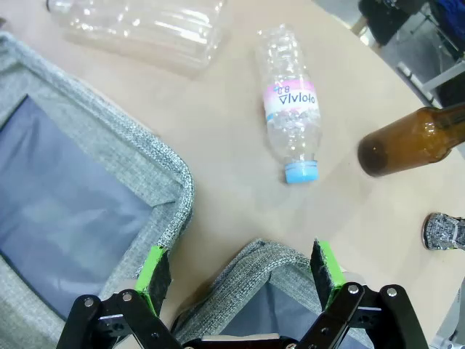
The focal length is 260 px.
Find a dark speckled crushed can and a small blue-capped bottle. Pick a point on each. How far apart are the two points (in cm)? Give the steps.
Dark speckled crushed can: at (443, 231), depth ≈ 26.4 cm
Small blue-capped bottle: at (290, 109), depth ≈ 23.2 cm
Difference in the image plane ≈ 26.0 cm
Depth difference = 26.4 - 23.2 = 3.2 cm
Total distance = √(difference in the image plane² + depth difference²) = √(26.0² + 3.2²) = 26.2 cm
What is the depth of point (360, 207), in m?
0.29
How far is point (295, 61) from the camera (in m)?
0.24
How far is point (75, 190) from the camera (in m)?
0.24
